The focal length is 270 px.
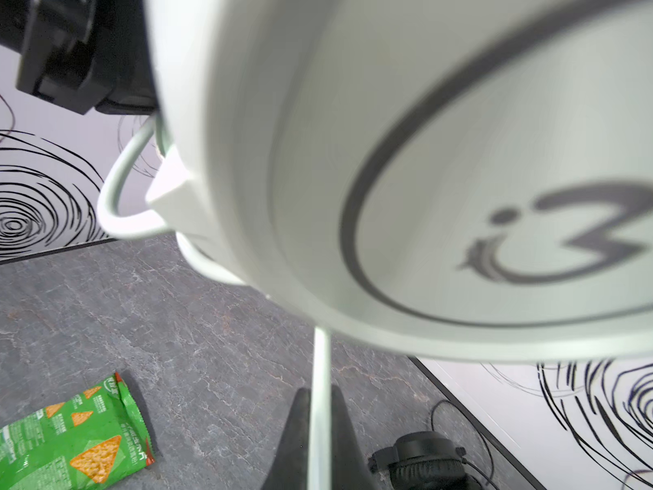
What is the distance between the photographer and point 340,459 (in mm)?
63

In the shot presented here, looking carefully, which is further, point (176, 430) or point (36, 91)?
point (176, 430)

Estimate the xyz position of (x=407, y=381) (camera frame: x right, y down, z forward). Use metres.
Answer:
(0.162, 0.260, 0.566)

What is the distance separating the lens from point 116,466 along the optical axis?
0.966 ft

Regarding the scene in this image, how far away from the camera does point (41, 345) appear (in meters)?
0.376

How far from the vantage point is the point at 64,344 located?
387 millimetres

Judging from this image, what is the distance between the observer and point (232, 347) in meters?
0.481

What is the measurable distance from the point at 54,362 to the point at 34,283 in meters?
0.153

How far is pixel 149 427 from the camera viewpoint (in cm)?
35.7

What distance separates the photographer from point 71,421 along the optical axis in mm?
305

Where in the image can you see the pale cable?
(321,373)

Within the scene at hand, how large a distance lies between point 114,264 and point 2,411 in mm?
249

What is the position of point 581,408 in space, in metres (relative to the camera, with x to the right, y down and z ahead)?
(0.425, 0.254, 0.475)

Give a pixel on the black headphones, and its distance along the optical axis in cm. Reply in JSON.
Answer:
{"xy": [421, 458], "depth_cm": 37.6}

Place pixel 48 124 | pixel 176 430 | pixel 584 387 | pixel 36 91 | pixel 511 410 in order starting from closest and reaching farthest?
1. pixel 36 91
2. pixel 176 430
3. pixel 48 124
4. pixel 584 387
5. pixel 511 410

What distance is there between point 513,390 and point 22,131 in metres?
0.951

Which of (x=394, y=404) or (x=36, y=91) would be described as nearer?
(x=36, y=91)

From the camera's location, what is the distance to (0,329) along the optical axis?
0.371 m

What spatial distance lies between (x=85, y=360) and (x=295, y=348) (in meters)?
0.323
